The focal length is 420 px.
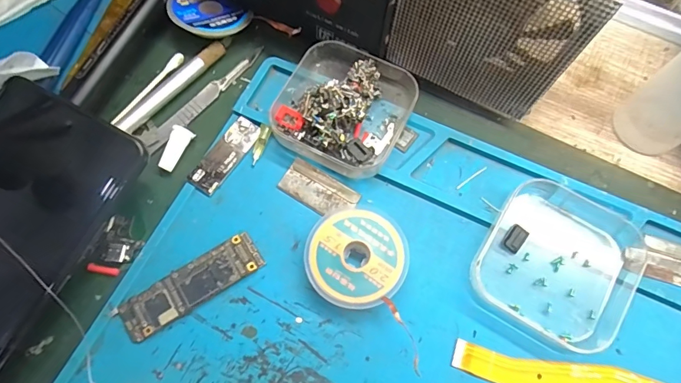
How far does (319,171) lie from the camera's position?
0.695 ft

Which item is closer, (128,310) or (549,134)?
(128,310)

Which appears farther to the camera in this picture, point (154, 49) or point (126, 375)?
point (154, 49)

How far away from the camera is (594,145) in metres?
0.227

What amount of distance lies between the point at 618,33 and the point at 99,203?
30.1 centimetres

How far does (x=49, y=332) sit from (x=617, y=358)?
0.251 metres

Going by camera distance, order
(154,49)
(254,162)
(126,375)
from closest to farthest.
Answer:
(126,375) < (254,162) < (154,49)

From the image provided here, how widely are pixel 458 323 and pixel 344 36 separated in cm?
15.2

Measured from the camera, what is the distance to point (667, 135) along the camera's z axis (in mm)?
207

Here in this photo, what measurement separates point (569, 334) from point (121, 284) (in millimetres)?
203

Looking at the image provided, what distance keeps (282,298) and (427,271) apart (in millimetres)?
69

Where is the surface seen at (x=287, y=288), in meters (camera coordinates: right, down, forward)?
(-0.024, 0.045, 0.193)

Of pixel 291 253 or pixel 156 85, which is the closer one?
pixel 291 253

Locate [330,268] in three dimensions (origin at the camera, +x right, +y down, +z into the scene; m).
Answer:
(-0.004, 0.034, 0.185)

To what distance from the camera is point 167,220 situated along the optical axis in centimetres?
20.2

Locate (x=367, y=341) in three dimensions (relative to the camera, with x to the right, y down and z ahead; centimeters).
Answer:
(1.2, 6.6, 18.5)

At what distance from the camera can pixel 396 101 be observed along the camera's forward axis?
223 millimetres

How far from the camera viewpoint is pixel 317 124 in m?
0.205

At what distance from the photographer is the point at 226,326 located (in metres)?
0.187

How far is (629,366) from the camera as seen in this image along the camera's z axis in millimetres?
183

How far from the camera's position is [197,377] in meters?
0.179

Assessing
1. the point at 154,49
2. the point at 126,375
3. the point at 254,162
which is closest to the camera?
the point at 126,375

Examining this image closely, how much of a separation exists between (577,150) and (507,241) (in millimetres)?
74
